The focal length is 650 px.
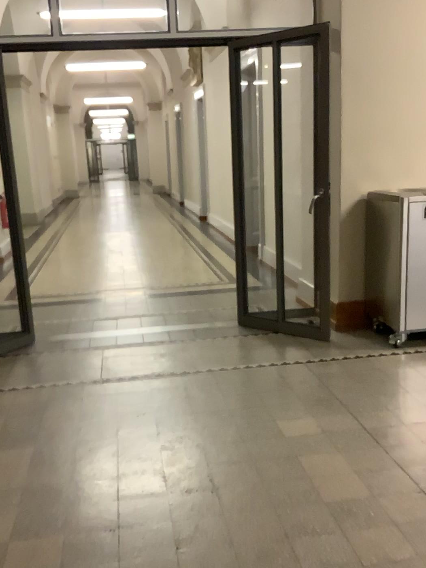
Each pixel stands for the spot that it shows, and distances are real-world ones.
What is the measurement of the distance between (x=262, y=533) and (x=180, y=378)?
5.59ft

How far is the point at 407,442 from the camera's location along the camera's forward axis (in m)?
2.95

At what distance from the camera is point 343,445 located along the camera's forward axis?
117 inches

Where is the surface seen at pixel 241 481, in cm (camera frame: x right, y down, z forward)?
(12, 82, 269)

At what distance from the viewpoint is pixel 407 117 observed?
4645 mm

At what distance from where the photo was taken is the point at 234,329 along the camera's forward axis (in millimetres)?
4911

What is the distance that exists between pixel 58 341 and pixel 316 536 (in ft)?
9.60

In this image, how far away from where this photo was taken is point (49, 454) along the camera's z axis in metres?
3.01

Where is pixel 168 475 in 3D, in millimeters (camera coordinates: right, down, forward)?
(-192, 822, 2766)

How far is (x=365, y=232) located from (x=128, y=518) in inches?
116

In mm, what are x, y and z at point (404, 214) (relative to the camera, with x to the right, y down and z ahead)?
(1227, -443, 4201)

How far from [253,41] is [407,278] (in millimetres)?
1936

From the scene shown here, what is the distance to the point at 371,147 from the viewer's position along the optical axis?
465 centimetres

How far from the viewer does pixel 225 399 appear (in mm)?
3585

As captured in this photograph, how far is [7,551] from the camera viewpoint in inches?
89.5

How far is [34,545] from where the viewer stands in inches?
90.6

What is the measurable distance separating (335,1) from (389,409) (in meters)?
2.73

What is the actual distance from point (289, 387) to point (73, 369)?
4.64 ft
